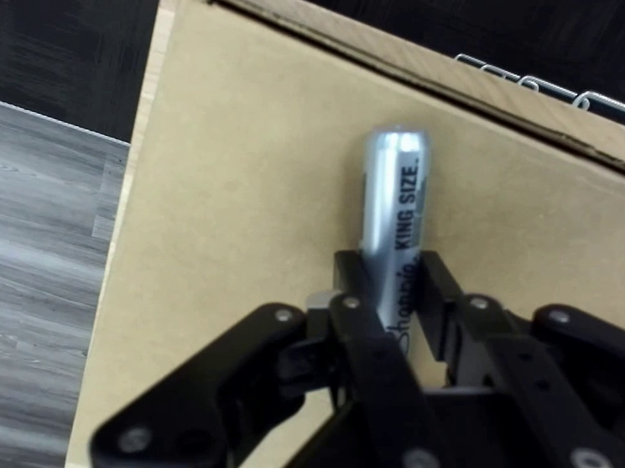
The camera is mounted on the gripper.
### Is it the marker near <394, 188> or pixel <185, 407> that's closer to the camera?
Pixel <185, 407>.

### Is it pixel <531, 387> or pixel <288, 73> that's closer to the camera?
Pixel <531, 387>.

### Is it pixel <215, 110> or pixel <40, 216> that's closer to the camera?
Pixel <215, 110>.

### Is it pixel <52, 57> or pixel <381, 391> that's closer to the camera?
Pixel <381, 391>.

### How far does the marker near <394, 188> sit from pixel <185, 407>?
Approximately 9.2 centimetres.

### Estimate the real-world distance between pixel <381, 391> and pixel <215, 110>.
Approximately 11.0 centimetres.

